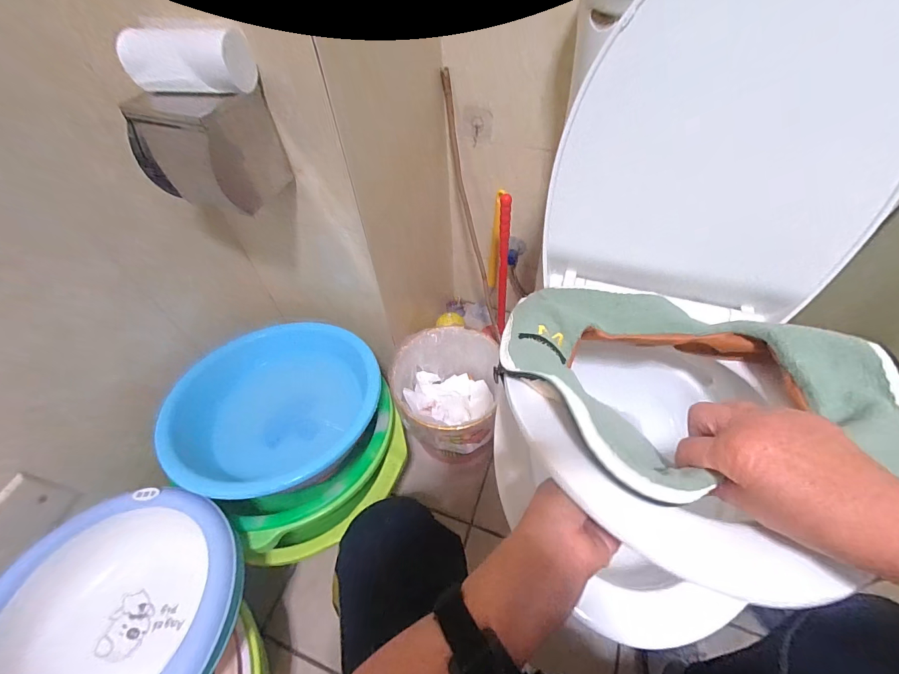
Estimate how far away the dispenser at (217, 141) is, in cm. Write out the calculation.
Endpoints: (131, 149), (285, 149)
Actual size ≈ 20.0 cm
Apparent size = 285 - 131 = 154 px
Focal length ≈ 400 px
Depth = focal length · actual size / apparent size = 400 · 20.0 / 154 = 51.9 cm
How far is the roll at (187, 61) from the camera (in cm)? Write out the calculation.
Endpoints: (119, 60), (254, 60)
Actual size ≈ 15.1 cm
Apparent size = 254 - 119 = 135 px
Depth = focal length · actual size / apparent size = 400 · 15.1 / 135 = 44.7 cm
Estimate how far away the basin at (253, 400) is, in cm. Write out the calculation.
Endpoints: (159, 410), (376, 410)
Actual size ≈ 37.6 cm
Apparent size = 376 - 159 = 217 px
Depth = focal length · actual size / apparent size = 400 · 37.6 / 217 = 69.3 cm
